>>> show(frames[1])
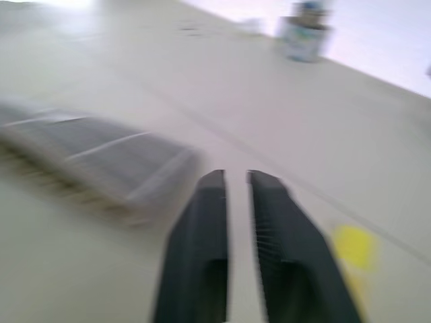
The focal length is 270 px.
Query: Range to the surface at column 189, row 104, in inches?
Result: 13.6
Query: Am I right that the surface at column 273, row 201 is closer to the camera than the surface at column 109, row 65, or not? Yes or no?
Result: yes
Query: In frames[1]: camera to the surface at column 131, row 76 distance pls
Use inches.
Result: 15.1
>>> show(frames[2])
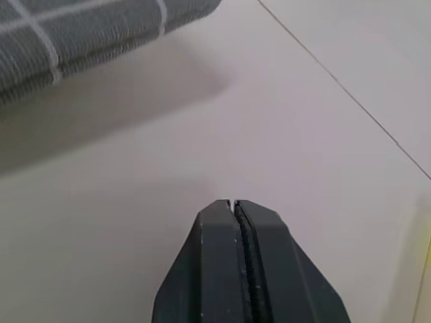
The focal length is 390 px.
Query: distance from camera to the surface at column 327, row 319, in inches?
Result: 2.4
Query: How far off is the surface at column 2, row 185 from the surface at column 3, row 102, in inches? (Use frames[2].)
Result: 0.8
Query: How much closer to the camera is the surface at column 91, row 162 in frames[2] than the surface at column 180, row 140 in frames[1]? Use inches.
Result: 6.3
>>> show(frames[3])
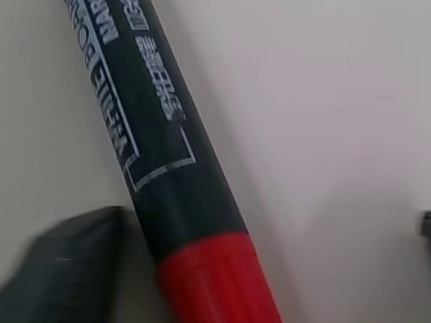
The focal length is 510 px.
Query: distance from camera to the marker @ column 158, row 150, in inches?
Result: 3.5
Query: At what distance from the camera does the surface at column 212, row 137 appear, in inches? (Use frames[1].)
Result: 11.5
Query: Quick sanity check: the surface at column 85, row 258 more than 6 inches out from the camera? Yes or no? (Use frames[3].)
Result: no
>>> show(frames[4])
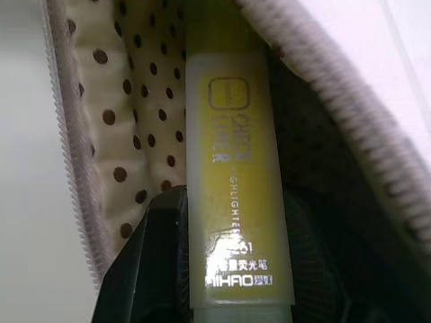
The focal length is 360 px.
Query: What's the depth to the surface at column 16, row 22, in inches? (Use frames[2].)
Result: 3.8
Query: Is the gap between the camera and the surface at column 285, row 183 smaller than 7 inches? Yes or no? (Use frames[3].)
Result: yes
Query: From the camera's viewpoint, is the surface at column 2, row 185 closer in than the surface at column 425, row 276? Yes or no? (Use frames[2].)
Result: yes
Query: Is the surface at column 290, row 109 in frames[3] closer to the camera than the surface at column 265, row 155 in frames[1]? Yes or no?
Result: yes
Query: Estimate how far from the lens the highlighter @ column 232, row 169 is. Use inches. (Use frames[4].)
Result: 3.3
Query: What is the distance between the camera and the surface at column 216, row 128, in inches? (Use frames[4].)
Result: 3.5
